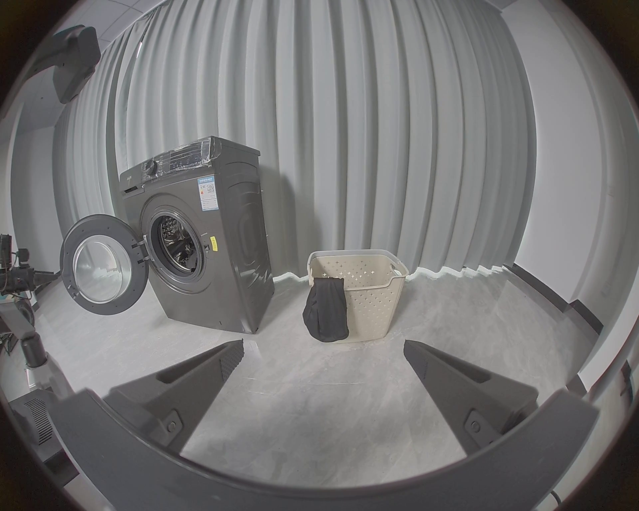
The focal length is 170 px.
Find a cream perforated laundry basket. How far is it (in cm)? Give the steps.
Position in the image: (373, 275)
Opposite edges: (357, 250), (359, 341)
Apparent size = sqrt((359 - 357)^2 + (341 - 250)^2) = 91 px
True size: about 42.0 cm
Depth = focal length * true size / apparent size = 170 * 42.0 / 91 = 78.5 cm
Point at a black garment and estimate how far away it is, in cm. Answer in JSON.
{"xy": [324, 311], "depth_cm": 57.2}
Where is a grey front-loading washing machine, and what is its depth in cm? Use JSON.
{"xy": [191, 199], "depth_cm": 49.6}
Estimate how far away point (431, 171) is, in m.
0.911
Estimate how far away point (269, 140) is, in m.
0.906
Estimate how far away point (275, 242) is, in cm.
115.9
